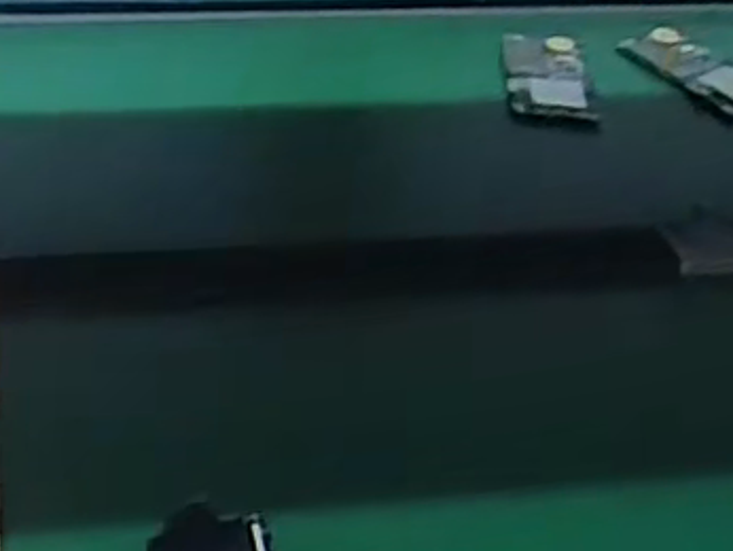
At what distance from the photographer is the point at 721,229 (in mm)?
801

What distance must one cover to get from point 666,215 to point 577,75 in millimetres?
184

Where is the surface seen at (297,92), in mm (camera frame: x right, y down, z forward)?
(-54, -142, 933)

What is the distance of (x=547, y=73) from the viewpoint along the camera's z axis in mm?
952

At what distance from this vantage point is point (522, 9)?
1.06 meters

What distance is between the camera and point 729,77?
98.6 cm

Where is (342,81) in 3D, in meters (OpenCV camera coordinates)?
(-0.020, -0.149, 0.935)

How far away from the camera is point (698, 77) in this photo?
989 millimetres

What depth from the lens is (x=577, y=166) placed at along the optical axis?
0.86 metres

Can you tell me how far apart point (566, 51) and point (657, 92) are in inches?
3.03

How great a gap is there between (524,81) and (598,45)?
0.370 ft

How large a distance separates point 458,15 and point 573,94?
0.477 feet

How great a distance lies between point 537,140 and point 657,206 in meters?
0.11

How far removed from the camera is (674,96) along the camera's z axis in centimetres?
96.1

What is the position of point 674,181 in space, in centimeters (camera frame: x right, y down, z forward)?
(20.9, -6.4, 84.8)

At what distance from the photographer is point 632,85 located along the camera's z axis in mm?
971

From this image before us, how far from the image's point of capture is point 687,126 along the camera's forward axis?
3.053 ft
